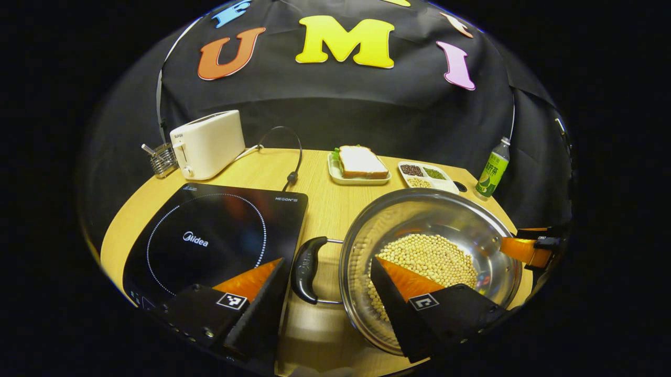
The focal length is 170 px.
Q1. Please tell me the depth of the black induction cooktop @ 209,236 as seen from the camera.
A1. about 0.16 metres

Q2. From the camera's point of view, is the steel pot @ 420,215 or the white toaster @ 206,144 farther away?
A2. the white toaster

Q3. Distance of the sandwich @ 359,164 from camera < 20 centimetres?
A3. no

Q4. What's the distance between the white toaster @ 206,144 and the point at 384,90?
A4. about 0.56 metres

